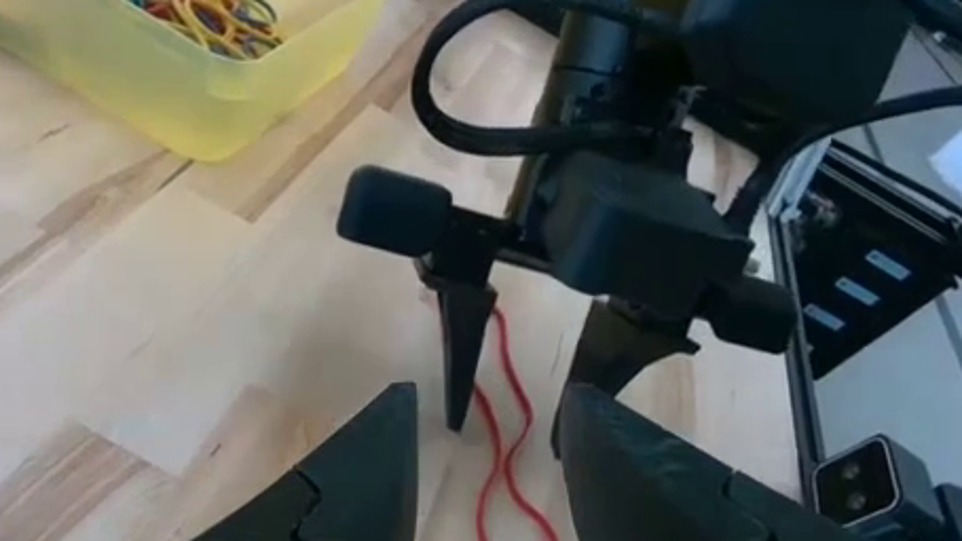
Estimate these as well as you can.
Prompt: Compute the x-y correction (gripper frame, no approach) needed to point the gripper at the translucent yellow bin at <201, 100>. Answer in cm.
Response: Go 11.6 centimetres left and 3.2 centimetres up.

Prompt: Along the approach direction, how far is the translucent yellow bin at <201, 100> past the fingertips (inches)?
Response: The translucent yellow bin at <201, 100>: 8.9 inches.

